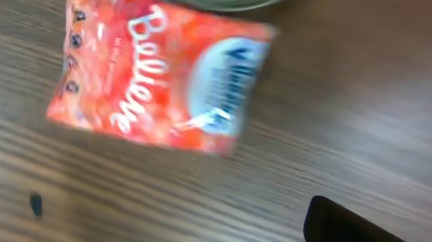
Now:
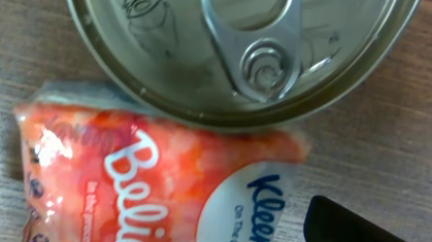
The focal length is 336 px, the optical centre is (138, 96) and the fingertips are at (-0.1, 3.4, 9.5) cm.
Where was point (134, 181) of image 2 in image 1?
[147, 41]
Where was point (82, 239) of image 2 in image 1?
[105, 83]
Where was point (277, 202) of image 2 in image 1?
[245, 70]
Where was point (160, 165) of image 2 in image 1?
[167, 30]
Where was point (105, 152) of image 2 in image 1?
[129, 18]
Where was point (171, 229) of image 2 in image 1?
[170, 81]
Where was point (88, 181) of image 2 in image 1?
[115, 37]
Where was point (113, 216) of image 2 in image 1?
[129, 66]
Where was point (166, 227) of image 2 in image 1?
[167, 79]
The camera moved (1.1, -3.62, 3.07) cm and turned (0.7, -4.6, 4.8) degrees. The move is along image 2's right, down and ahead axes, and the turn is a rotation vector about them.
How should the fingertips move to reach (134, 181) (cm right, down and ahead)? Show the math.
Match in image 1: (147, 41)
Lens distortion: small
Corrected for the turn = (147, 41) rotated by (-0.7, 4.6, -4.8) degrees = (170, 43)
Shift in y = 43 - 181 = -138 px
Pixels from centre = 43 - 96 = -53 px
Depth = (focal length * move down - pixels from centre * move ahead) / shift = (336 * (-3.62) - (-53) * 3.07) / (-138) = (-1216.32 - (-162.71)) / (-138) = -1053.61 / (-138) = 7.6 cm
Right of the camera = (x - centre x) * depth / focal length = (134 - 138) * 7.6 / 336 = -0.1 cm
Down from the camera = (y - centre y) * depth / focal length = (181 - 96) * 7.6 / 336 = 1.9 cm
From the fingertips = (right, down, depth) - fingertips = (-0.1, 1.9, 7.6) - (-0.1, 3.4, 9.5) = (0.0, -1.5, -1.9) cm
Is that point where the fingertips would close? no
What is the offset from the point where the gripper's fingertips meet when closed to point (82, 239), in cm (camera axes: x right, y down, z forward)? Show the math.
Match in image 1: (105, 83)
Lens distortion: small
Corrected for the turn = (105, 83) rotated by (-0.7, 4.6, -4.8) degrees = (131, 89)
Shift in y = 89 - 239 = -150 px
Pixels from centre = 89 - 96 = -7 px
Depth = (focal length * move down - pixels from centre * move ahead) / shift = (336 * (-3.62) - (-7) * 3.07) / (-150) = (-1216.32 - (-21.49)) / (-150) = -1194.83 / (-150) = 8.0 cm
Right of the camera = (x - centre x) * depth / focal length = (82 - 138) * 8.0 / 336 = -1.3 cm
Down from the camera = (y - centre y) * depth / focal length = (239 - 96) * 8.0 / 336 = 3.4 cm
From the fingertips = (right, down, depth) - fingertips = (-1.3, 3.4, 8.0) - (-0.1, 3.4, 9.5) = (-1.2, 0.0, -1.5) cm
Is that point where the fingertips would close? yes
